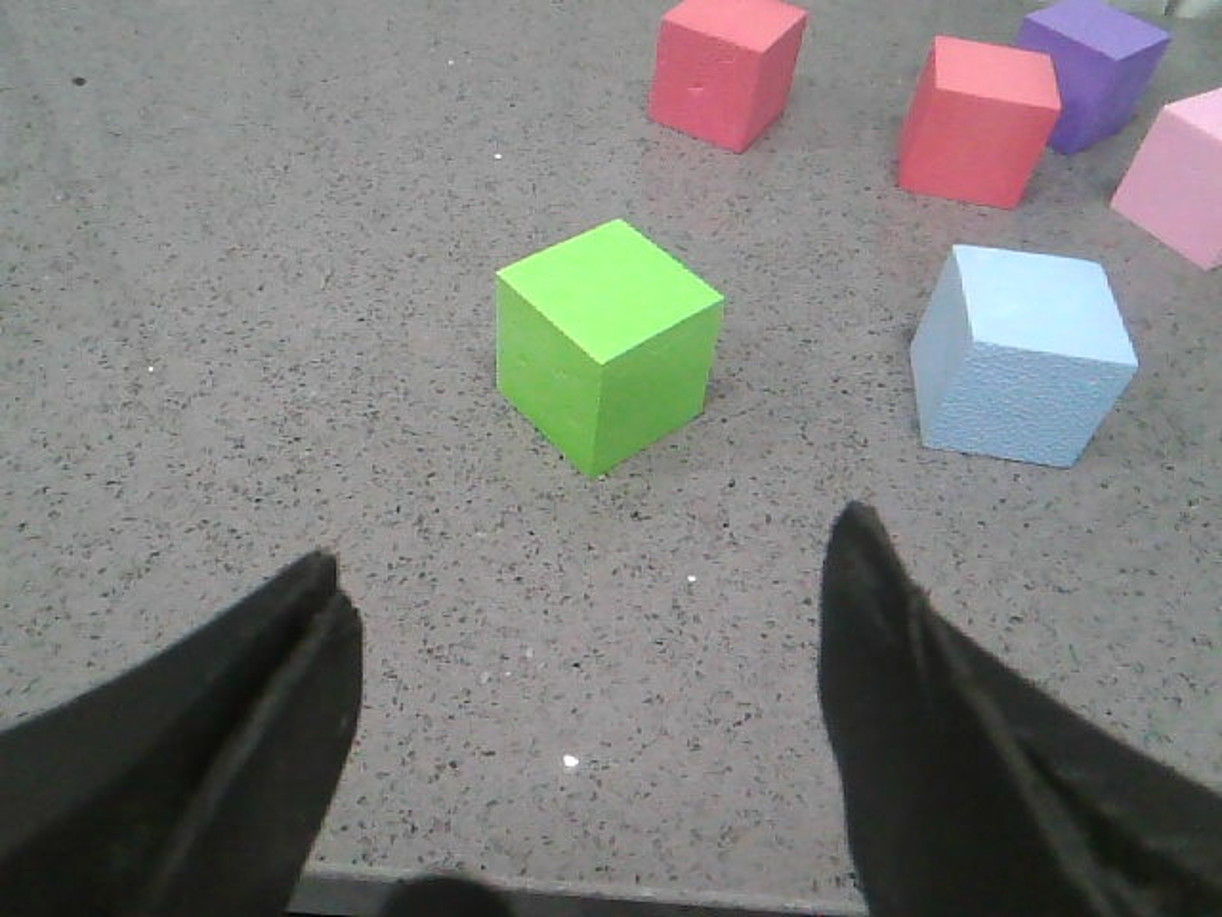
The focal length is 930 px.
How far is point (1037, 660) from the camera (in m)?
0.317
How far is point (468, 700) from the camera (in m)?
0.291
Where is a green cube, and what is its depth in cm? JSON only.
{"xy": [608, 342], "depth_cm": 31.6}
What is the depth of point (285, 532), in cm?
32.8
